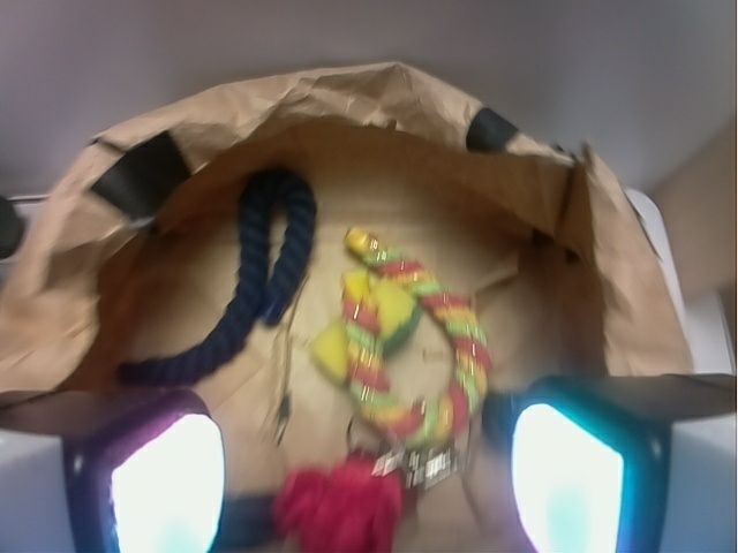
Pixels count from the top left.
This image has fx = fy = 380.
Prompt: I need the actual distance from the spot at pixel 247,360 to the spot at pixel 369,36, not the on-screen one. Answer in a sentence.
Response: In the real scene, the spot at pixel 247,360 and the spot at pixel 369,36 are separated by 7 inches, point to point.

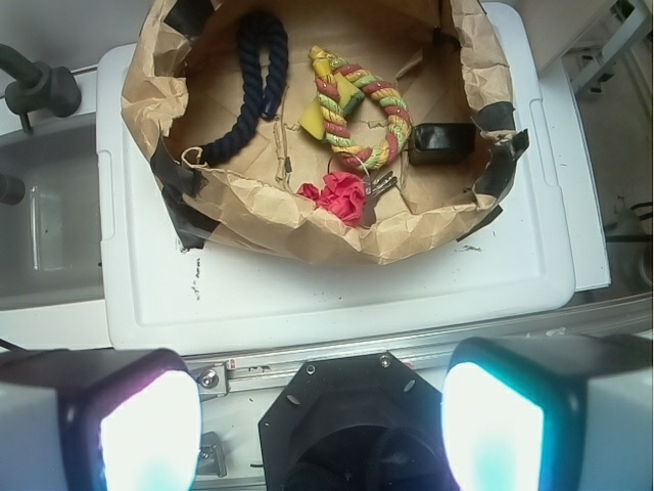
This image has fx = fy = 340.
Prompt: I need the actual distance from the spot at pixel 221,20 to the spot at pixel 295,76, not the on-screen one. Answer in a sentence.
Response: In the real scene, the spot at pixel 221,20 and the spot at pixel 295,76 are separated by 3 inches, point to point.

